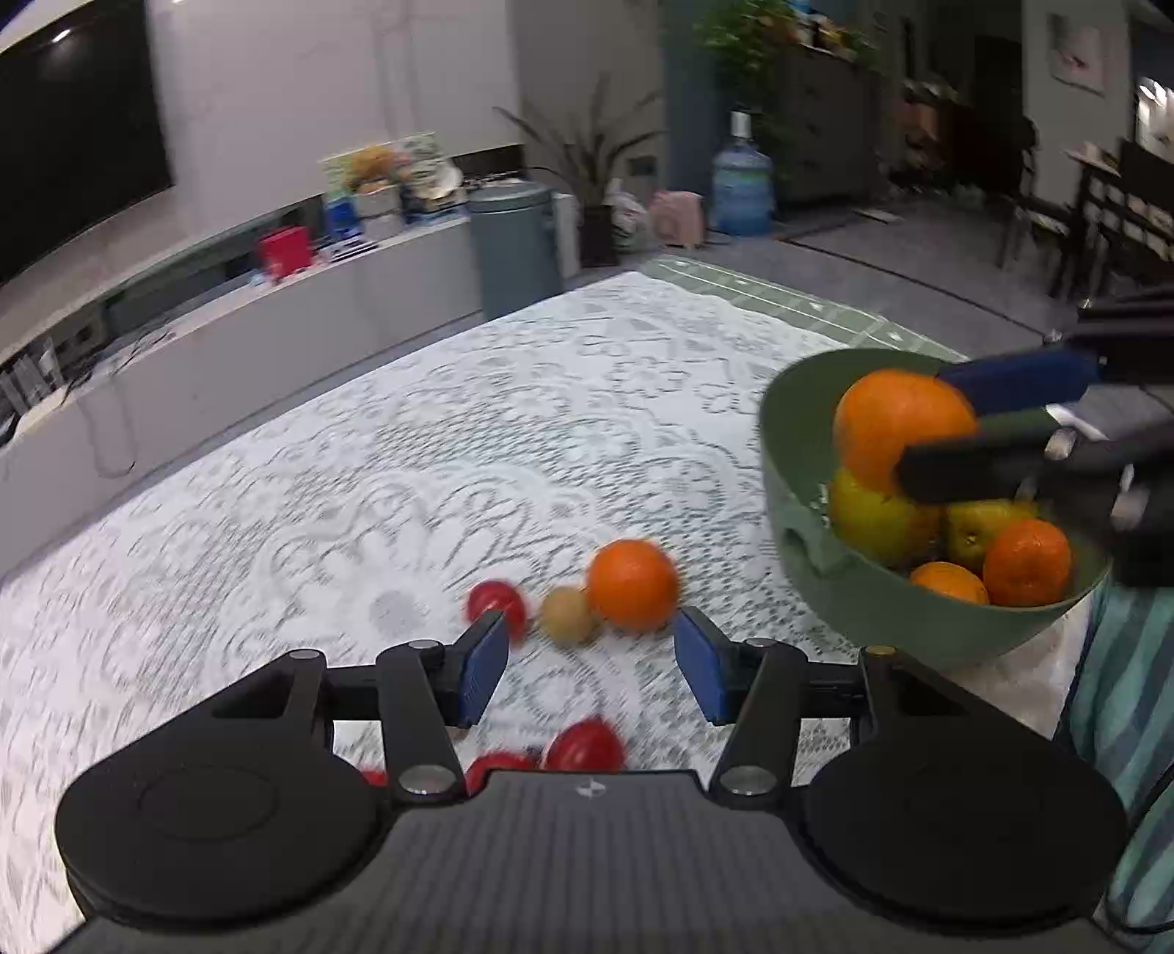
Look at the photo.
lens-to-green bowl distance (cm) ... 18.5
the small brown kiwi-like fruit near (564, 614) real width (cm) ... 2.3
depth reading for the red fruit near (585, 746) (cm) ... 18.6
the small brown kiwi-like fruit near (564, 614) depth (cm) ... 24.3
